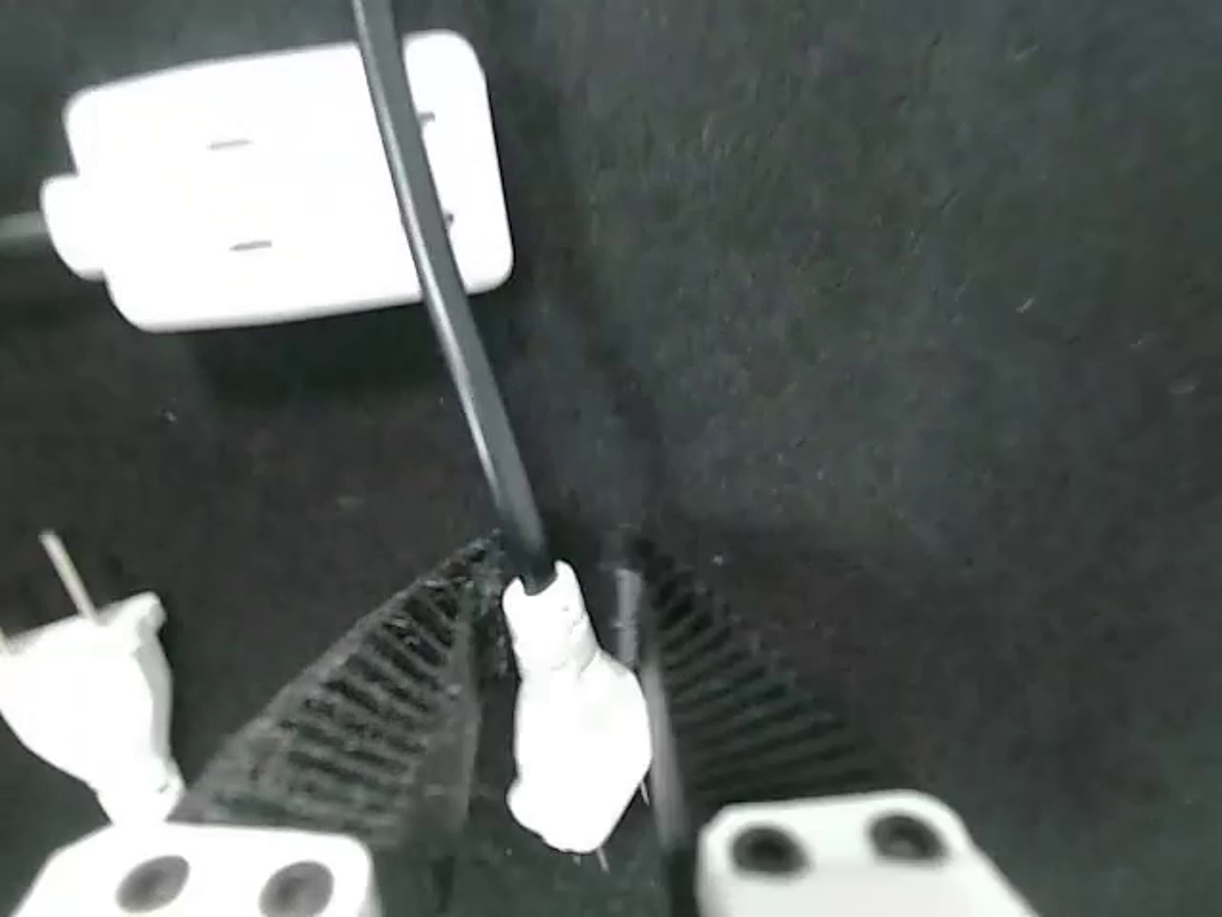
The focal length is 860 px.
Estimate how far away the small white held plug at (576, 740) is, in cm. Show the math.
Actual size ≈ 4.0 cm
Edge pixels: (572, 569), (580, 852)
Size in the image = √((580 - 572)² + (852 - 569)²) = 283 px
Depth = focal length × actual size / size in the image = 860 × 4.0 / 283 = 12.2 cm
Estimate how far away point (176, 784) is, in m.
0.133
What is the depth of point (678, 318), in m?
0.122
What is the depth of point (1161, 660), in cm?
13.0
